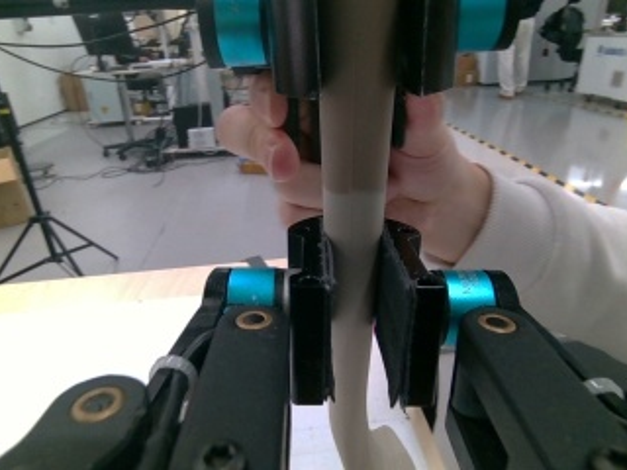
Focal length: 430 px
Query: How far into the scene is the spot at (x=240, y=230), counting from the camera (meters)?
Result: approx. 2.15 m
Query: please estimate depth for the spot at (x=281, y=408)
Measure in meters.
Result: approx. 0.05 m
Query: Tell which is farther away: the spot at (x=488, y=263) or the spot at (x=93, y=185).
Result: the spot at (x=93, y=185)
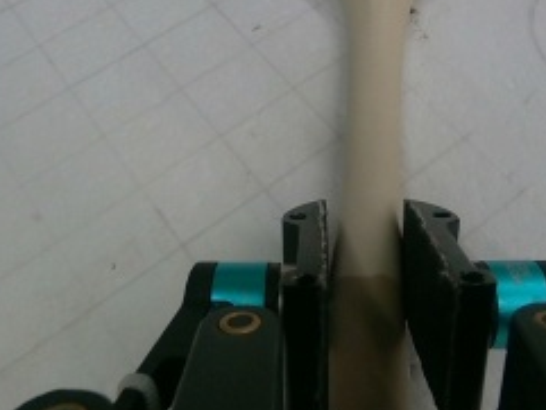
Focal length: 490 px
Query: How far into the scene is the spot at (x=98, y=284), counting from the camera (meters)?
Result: approx. 0.12 m
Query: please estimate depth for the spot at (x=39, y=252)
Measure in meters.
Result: approx. 0.12 m
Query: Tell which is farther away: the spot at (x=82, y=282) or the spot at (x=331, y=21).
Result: the spot at (x=331, y=21)
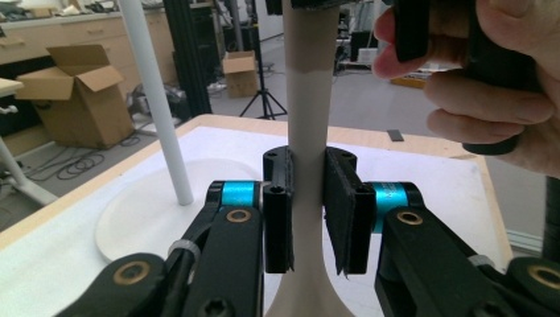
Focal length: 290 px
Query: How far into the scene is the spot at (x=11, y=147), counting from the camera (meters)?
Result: approx. 1.96 m
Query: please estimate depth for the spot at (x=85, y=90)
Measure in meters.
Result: approx. 1.81 m
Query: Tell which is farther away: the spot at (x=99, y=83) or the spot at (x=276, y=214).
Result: the spot at (x=99, y=83)
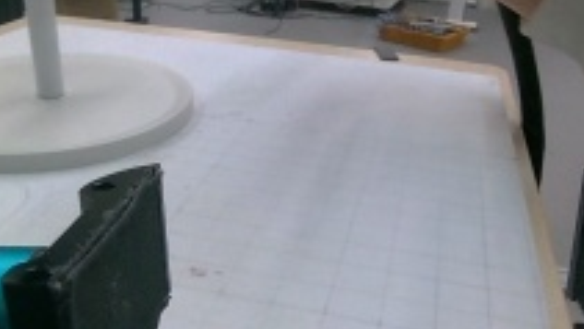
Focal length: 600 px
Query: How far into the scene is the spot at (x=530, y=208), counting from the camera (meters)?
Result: approx. 0.36 m
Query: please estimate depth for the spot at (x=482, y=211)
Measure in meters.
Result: approx. 0.35 m
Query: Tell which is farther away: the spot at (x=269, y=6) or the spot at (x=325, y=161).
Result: the spot at (x=269, y=6)
